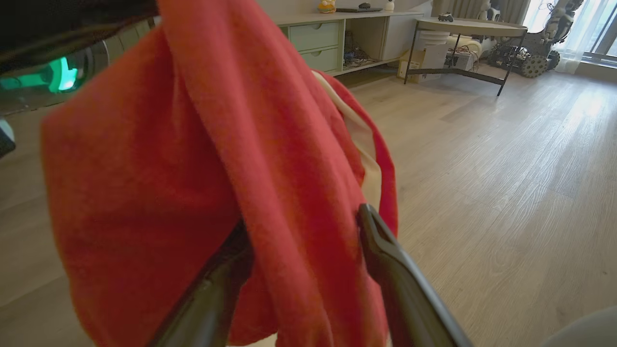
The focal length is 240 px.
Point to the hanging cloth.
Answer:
(144,169)

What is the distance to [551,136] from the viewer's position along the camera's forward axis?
1273 millimetres

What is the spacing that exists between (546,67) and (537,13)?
2.234ft

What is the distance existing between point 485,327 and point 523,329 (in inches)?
3.36

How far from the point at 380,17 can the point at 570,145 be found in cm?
149.1

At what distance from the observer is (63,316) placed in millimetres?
601

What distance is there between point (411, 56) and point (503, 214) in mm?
1659

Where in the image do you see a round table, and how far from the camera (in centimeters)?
(472, 26), 161.4 centimeters

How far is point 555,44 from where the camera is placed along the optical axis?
2291 millimetres

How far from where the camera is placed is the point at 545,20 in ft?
7.07

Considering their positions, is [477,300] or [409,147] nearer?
[477,300]

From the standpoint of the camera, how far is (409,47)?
208.3 cm

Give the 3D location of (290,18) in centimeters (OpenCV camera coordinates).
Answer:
(-10.2, -97.9, 149.4)

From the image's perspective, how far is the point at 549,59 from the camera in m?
2.29

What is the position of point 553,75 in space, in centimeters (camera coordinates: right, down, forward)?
(247.2, -98.3, 230.0)

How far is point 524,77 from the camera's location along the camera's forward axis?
7.331 ft

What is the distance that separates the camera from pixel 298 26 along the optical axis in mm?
1452

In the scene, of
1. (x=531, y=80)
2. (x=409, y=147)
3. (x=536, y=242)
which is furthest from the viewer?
(x=531, y=80)
